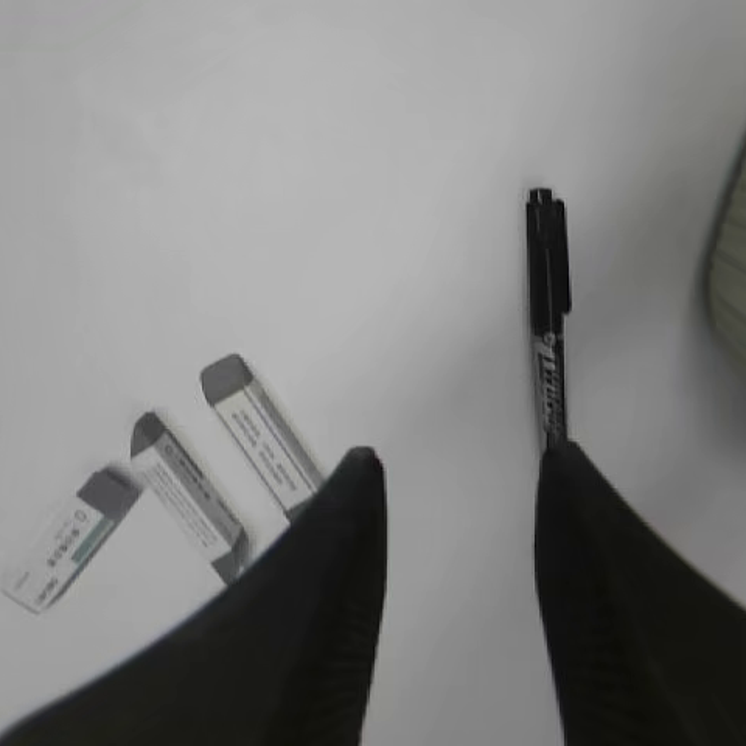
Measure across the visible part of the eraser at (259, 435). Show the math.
Actual size ≈ 1.8 cm
Edge pixels: (241, 449), (285, 418)
Apparent size = √((285 − 241)² + (449 − 418)²) = 54 px
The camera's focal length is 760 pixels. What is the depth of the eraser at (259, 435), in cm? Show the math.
Distance = focal length × actual size / apparent size = 760 × 1.8 / 54 = 25.3 cm
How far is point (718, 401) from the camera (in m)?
0.282
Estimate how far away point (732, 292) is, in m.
0.238
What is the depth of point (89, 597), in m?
0.284
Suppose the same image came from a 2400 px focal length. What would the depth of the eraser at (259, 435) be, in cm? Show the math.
Distance = focal length × actual size / apparent size = 2400 × 1.8 / 54 = 80.0 cm
